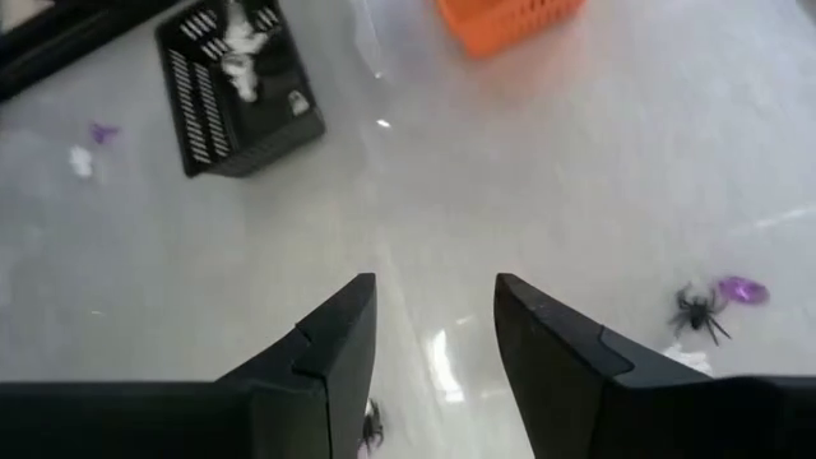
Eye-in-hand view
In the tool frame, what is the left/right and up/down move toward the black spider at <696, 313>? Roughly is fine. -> Right 16 cm; down 7 cm.
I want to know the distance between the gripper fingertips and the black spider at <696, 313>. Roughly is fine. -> About 21 cm.
